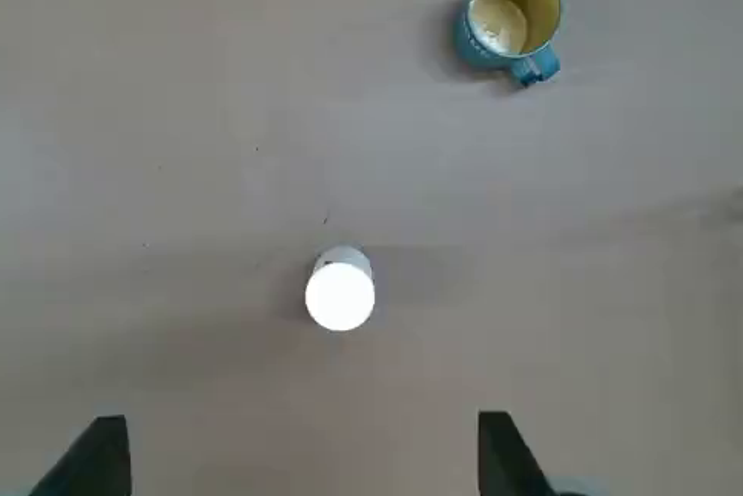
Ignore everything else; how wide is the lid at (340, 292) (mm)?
about 56 mm

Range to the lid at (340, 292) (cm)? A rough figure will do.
about 49 cm

